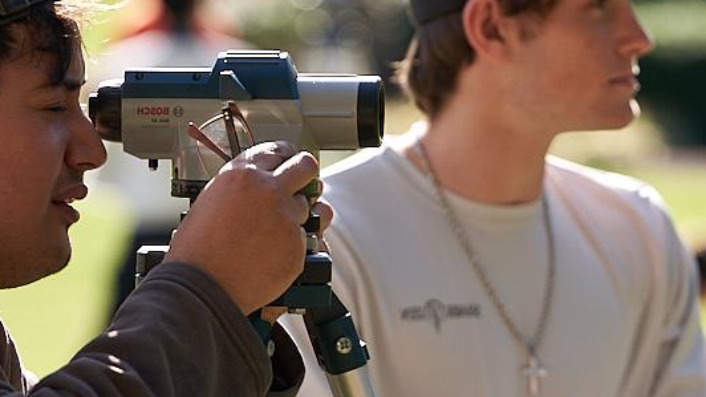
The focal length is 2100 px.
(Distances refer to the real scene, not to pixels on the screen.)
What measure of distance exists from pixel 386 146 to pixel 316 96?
1.17 metres

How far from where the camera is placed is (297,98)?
7.66 ft

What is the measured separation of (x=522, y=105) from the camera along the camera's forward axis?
344 cm

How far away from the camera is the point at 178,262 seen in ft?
6.94

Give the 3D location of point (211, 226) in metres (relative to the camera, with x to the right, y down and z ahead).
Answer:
(-0.14, 0.03, 2.12)

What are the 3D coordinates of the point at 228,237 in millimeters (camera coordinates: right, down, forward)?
(-125, 39, 2122)

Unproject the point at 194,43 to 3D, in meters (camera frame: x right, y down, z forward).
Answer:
(-0.69, -0.67, 9.12)

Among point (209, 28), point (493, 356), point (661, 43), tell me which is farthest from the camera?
point (661, 43)

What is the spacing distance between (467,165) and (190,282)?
143cm

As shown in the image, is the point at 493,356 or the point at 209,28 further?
the point at 209,28

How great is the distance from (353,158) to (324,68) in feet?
57.6

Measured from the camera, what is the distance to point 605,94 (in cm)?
342

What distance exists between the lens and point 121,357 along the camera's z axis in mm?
2032

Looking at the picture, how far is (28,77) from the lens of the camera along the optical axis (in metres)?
2.25

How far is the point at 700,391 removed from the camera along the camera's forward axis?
3.45m

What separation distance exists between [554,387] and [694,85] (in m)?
21.4

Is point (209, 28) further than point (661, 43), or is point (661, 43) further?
point (661, 43)

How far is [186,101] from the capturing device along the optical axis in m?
2.33

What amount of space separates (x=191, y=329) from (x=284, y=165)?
0.22m

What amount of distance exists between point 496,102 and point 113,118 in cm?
122

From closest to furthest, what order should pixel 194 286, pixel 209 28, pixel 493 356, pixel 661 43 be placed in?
pixel 194 286 → pixel 493 356 → pixel 209 28 → pixel 661 43

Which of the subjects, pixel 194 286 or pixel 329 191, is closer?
pixel 194 286

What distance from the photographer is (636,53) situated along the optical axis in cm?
346
